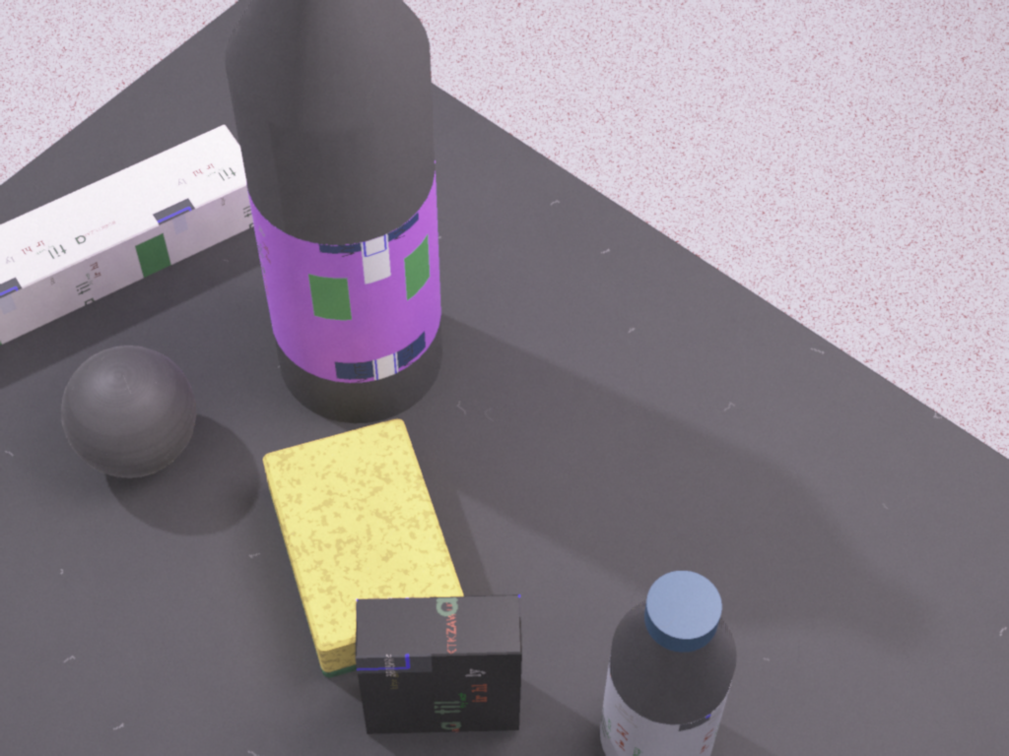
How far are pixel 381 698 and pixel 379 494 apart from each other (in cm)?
11.1

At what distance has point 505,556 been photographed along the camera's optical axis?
0.890 m

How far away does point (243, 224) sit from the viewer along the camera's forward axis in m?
0.995

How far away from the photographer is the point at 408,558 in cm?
85.1

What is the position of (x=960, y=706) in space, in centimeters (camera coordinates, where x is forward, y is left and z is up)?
(84.9, -21.8, -15.7)

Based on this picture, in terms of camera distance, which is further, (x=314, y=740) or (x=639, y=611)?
(x=314, y=740)

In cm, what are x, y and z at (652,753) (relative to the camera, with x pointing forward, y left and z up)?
(77.6, -6.5, -16.4)

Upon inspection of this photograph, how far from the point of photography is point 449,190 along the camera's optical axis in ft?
3.337

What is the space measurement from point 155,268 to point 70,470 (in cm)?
13.0

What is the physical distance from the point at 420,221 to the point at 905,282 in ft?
4.088

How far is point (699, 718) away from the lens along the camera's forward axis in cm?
74.6

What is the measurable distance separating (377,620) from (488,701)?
0.073 meters

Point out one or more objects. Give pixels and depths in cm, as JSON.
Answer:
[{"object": "box", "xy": [439, 663], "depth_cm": 77.2}, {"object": "bottle", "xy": [668, 672], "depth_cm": 72.3}]

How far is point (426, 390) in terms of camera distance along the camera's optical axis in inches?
36.99

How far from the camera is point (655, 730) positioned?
2.476 feet

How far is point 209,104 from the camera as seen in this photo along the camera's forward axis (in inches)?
41.37

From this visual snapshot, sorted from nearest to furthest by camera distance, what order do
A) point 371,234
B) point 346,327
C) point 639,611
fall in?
point 639,611, point 371,234, point 346,327

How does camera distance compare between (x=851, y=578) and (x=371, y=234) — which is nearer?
(x=371, y=234)
